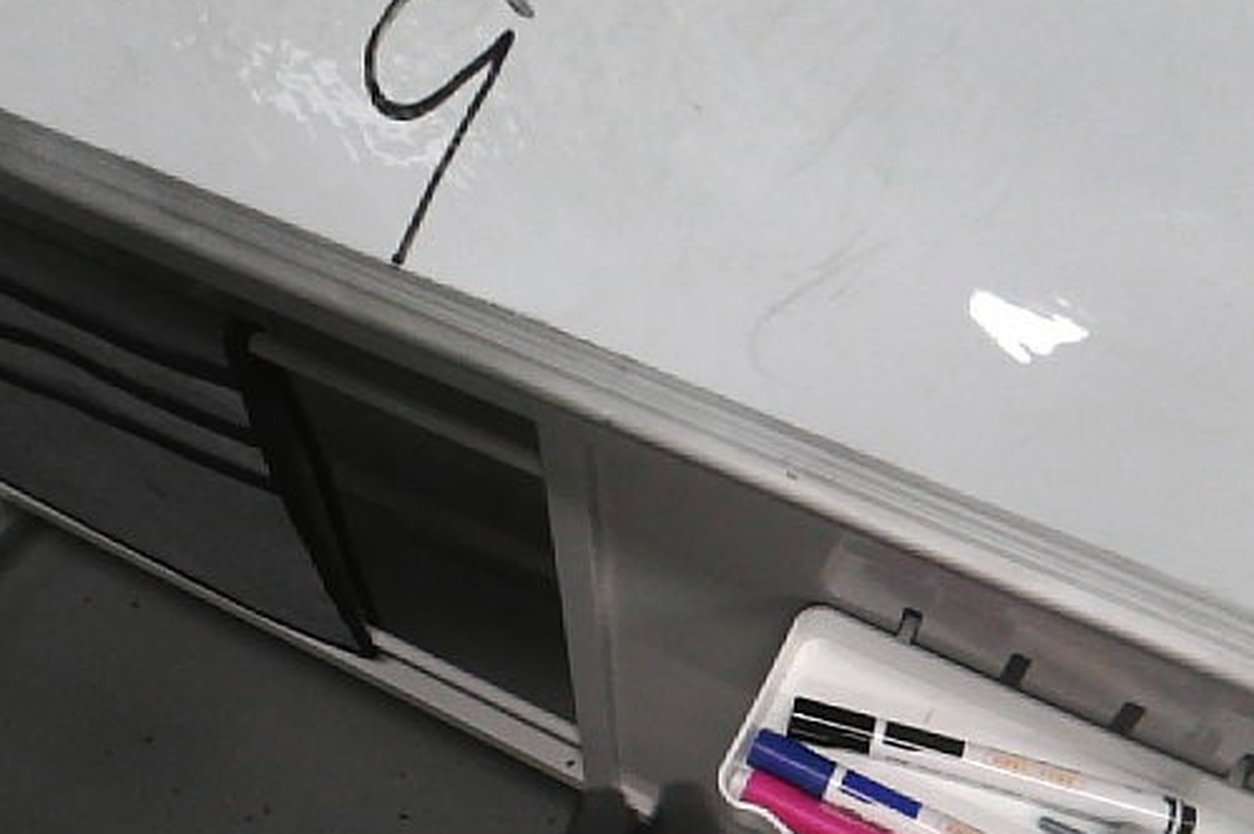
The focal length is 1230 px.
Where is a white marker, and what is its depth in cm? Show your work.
Position in the image: (825, 724)
Endpoints: (793, 716), (1193, 823)
Span in the image = √((1193 − 793)² + (823 − 716)²) = 414 px
Actual span ≈ 14.0 cm
Depth = focal length × actual span / span in the image = 1230 × 14.0 / 414 = 41.6 cm
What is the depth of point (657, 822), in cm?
10.5
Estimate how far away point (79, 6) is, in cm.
38.4
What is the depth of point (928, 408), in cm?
31.4
